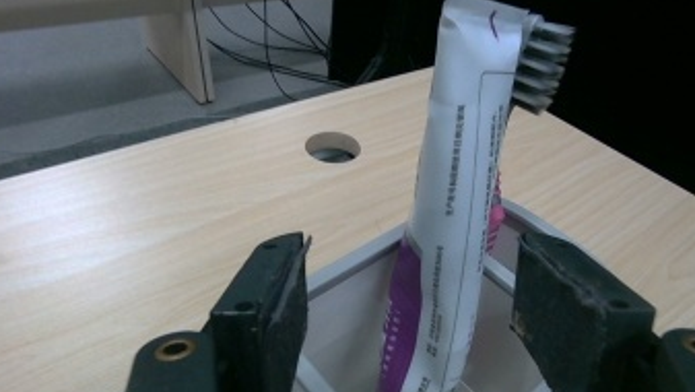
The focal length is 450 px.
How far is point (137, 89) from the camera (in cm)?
159.6
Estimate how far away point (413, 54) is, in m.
1.25
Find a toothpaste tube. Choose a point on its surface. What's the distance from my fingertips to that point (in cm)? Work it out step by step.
Where the fingertips would meet: at (415, 263), depth ≈ 11.4 cm
Toothpaste tube: at (448, 236), depth ≈ 14.0 cm
Ahead = object depth − fingertip depth = 14.0 − 11.4 = 2.6 cm
Right of the fingertips ≈ 1.2 cm
Down from the fingertips ≈ -0.7 cm
Distance = √(ahead² + right² + down²) = √(2.6² + 1.2² + (-0.7)²) = 2.9 cm
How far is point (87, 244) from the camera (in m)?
0.29
